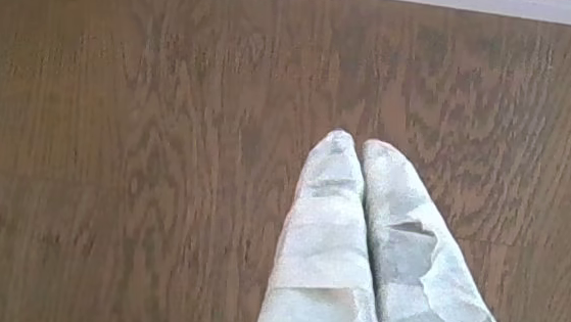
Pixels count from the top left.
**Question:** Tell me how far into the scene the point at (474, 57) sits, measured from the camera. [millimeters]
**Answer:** 651 millimeters

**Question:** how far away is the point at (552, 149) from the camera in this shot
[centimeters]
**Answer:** 64.1 centimeters

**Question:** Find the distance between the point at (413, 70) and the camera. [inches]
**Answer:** 25.6 inches

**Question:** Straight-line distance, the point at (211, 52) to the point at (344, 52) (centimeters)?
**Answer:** 13.1 centimeters

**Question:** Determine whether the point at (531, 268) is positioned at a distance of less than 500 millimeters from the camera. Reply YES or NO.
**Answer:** NO

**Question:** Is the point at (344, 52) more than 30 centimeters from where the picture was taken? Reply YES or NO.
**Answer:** YES

